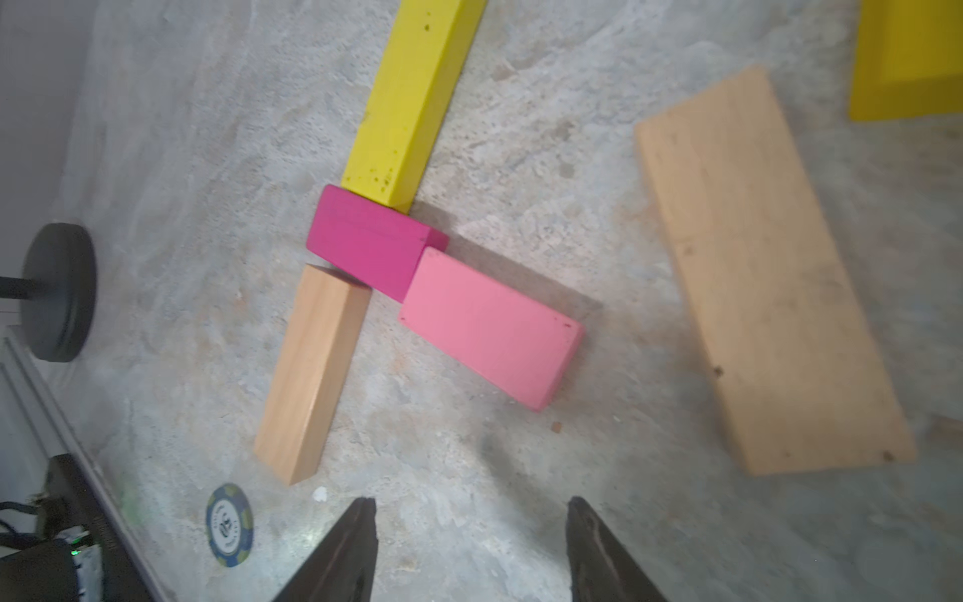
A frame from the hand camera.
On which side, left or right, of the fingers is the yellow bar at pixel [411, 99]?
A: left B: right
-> A
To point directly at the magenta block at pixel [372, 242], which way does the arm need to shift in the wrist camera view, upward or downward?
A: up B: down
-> A
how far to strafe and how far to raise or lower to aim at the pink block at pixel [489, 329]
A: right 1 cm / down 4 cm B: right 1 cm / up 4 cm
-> B
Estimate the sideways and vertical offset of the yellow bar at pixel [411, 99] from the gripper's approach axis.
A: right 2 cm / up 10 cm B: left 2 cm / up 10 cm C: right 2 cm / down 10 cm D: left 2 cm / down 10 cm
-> B
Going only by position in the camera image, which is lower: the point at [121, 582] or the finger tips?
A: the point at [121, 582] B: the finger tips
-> A
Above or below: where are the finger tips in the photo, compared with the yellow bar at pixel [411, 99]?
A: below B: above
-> A
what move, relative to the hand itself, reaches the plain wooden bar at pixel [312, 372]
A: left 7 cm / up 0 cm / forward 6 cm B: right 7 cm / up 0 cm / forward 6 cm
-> A
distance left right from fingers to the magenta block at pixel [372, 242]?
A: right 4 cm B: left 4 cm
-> B
